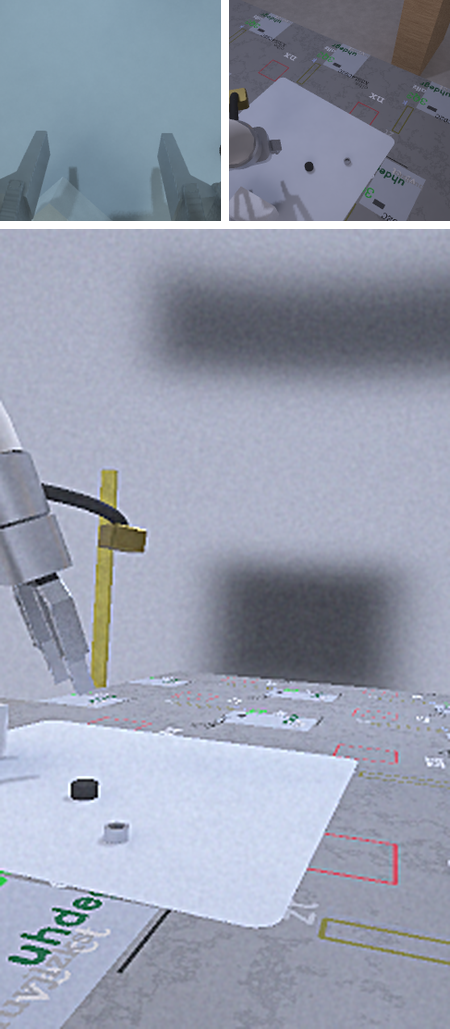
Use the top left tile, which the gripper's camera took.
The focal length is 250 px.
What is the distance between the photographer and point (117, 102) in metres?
0.211

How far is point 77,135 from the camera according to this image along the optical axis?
0.215 m

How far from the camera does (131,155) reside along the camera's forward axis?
0.217 meters

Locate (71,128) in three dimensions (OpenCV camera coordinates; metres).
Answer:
(-0.034, 0.016, 0.215)

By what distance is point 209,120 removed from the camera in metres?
0.212

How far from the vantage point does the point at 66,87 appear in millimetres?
210

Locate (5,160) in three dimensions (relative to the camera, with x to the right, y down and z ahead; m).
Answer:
(-0.099, 0.049, 0.221)

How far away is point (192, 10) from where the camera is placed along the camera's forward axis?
19.9cm

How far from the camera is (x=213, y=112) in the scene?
21.1 centimetres

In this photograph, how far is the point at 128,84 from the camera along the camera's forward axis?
20.9cm

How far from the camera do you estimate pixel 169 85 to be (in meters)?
0.208

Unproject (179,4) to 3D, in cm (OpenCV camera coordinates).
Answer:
(6.0, -9.1, 19.8)
